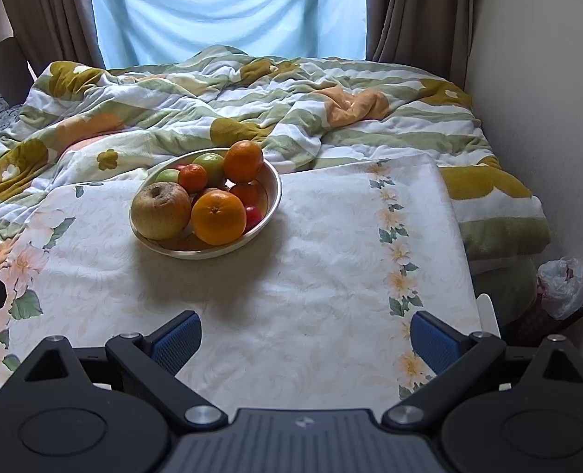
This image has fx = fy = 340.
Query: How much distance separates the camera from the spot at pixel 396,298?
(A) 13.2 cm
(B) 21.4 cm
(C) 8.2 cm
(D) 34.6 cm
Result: (D)
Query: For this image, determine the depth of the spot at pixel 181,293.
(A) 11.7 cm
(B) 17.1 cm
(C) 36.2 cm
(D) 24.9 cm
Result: (C)
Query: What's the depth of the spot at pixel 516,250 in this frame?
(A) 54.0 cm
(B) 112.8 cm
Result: (A)
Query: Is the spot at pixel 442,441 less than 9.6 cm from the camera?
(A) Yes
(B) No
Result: (A)
